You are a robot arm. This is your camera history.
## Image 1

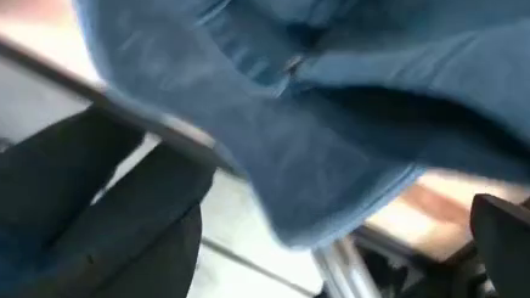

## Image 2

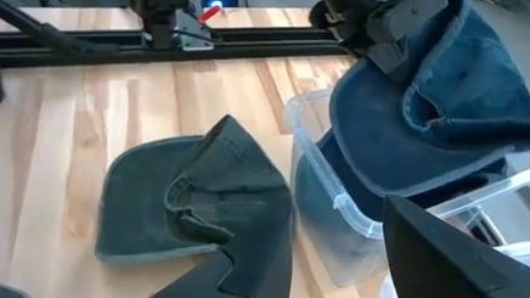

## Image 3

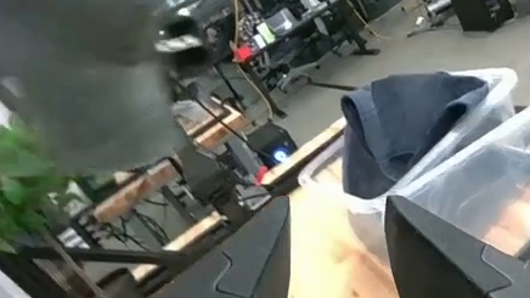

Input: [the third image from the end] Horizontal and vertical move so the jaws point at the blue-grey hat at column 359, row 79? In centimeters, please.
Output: Jog 0.6 cm right and 3.2 cm up.
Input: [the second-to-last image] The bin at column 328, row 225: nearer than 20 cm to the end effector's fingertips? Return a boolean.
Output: false
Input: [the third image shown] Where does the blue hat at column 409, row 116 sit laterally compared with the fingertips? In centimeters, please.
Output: About 11.8 cm right, I think.
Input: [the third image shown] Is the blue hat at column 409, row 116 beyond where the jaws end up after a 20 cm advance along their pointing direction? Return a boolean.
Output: true
